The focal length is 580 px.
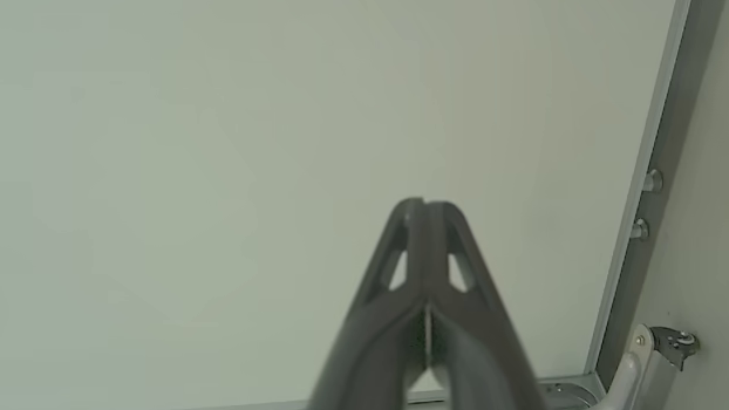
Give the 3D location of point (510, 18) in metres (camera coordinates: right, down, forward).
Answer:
(0.175, -0.224, 0.672)

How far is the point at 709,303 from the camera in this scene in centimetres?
76.5

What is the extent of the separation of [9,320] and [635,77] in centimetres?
94.7

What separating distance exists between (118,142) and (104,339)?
1.131ft

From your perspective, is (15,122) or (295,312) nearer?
(15,122)

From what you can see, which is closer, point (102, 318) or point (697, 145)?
point (697, 145)

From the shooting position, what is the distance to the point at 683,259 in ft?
2.69

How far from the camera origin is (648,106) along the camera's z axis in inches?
29.13

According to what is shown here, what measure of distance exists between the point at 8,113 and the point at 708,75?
0.88 m

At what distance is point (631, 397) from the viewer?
858mm

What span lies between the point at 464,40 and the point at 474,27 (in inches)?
0.74

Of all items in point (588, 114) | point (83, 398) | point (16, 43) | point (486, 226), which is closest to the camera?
point (16, 43)

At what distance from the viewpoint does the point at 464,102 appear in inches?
28.71

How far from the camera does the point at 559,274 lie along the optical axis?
35.24 inches

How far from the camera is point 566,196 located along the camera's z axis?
81.5cm

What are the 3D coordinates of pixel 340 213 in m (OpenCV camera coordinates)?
(-0.033, 0.012, 0.813)

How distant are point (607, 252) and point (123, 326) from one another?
742mm

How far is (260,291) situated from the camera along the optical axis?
87.7cm

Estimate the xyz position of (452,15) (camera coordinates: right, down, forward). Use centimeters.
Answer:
(10.5, -22.5, 66.9)

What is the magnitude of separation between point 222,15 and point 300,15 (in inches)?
3.48

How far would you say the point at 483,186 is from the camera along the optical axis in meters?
0.80

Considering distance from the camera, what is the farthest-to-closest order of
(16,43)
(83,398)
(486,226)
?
1. (83,398)
2. (486,226)
3. (16,43)

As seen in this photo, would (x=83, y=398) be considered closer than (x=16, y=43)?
No
